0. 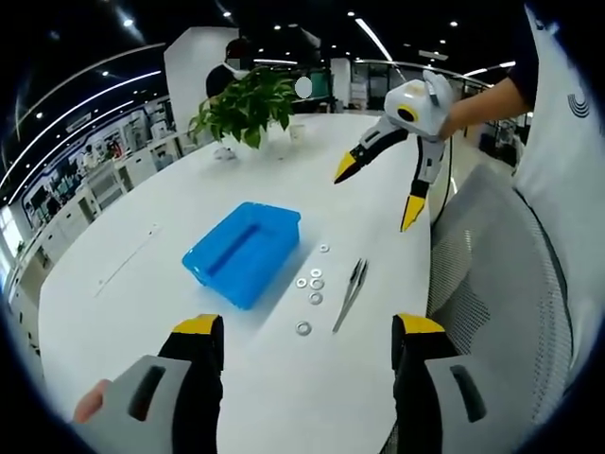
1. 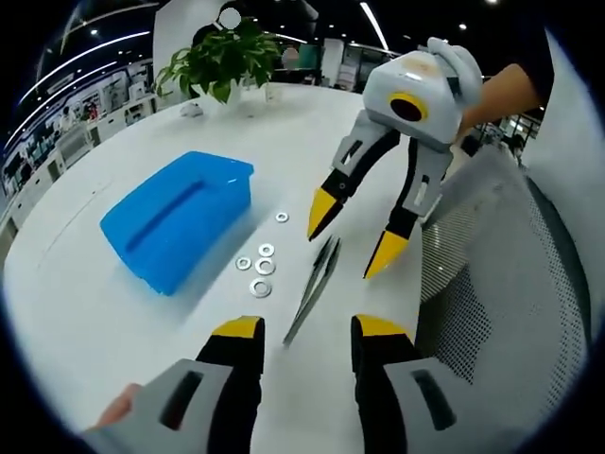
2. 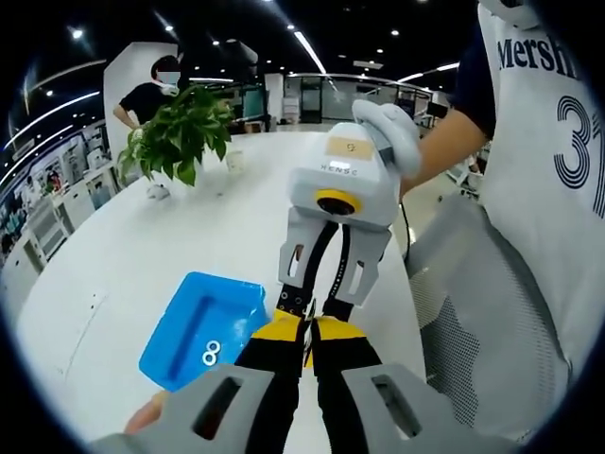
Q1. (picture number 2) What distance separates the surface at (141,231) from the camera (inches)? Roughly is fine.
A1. 16 inches

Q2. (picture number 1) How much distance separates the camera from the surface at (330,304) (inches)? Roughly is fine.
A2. 7 inches

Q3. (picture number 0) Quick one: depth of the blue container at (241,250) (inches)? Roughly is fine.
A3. 13 inches

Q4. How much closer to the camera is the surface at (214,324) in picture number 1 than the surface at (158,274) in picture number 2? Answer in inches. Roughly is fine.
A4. 6 inches

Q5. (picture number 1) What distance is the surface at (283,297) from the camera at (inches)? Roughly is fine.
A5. 7 inches

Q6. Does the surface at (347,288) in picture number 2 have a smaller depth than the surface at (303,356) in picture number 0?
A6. yes

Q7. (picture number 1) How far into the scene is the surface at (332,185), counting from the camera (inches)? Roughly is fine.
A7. 7 inches

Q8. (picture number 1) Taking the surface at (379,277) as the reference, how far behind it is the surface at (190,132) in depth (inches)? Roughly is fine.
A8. 10 inches

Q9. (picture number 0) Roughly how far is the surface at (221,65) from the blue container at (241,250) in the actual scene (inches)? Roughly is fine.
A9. 60 inches

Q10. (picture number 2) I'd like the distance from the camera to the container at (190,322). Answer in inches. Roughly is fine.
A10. 9 inches

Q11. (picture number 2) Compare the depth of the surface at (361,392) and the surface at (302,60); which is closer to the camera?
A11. the surface at (361,392)

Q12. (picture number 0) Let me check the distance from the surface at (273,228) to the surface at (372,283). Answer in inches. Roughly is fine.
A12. 8 inches

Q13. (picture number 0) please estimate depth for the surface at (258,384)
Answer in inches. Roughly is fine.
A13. 7 inches

